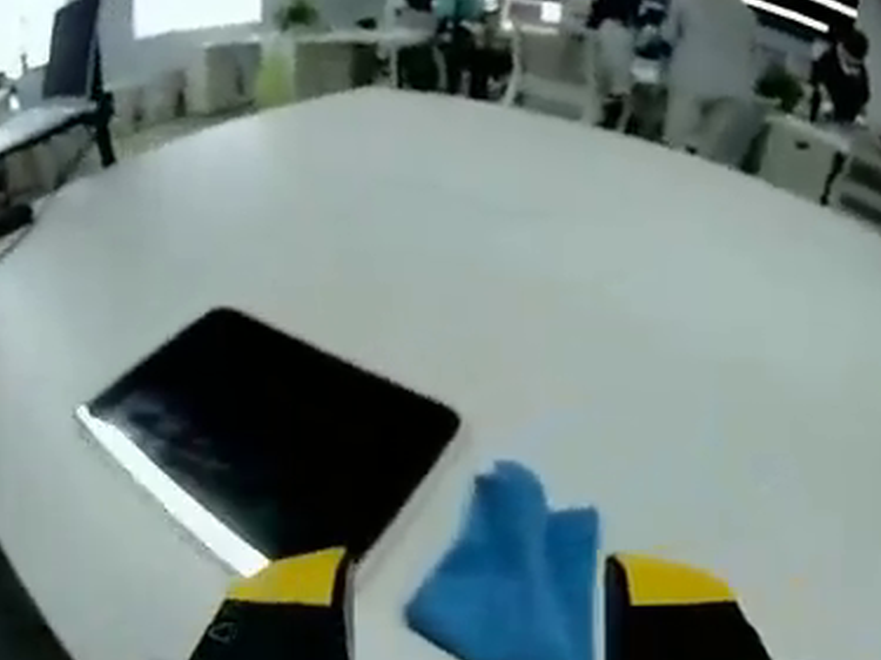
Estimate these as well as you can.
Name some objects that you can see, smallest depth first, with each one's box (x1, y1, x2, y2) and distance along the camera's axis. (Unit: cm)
black tablet: [78, 308, 458, 573], 27.2 cm
office chair: [503, 26, 601, 124], 199.1 cm
office chair: [395, 40, 449, 92], 409.5 cm

